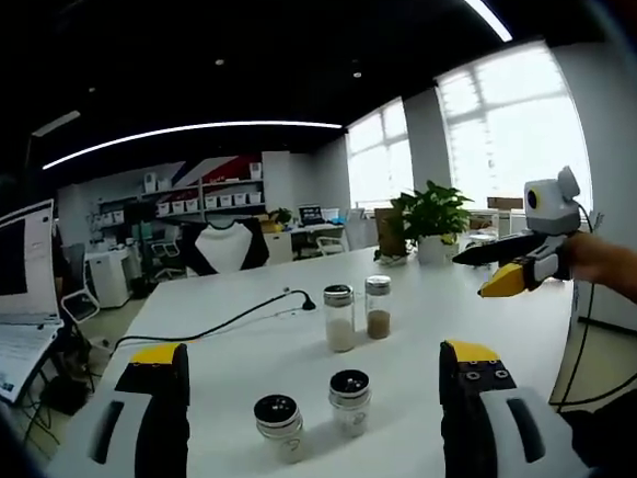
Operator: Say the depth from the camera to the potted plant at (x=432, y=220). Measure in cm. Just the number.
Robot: 89.9
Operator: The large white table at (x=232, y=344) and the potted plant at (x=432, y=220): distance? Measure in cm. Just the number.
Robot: 87.5
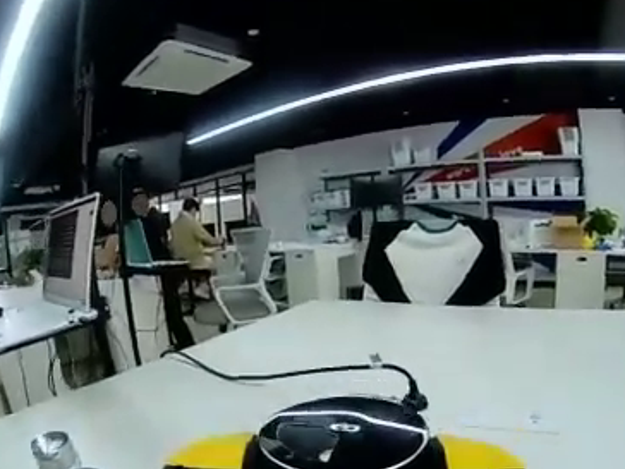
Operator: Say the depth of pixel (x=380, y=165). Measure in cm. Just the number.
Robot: 553.4
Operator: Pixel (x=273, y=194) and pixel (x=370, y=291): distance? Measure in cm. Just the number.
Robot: 523.0
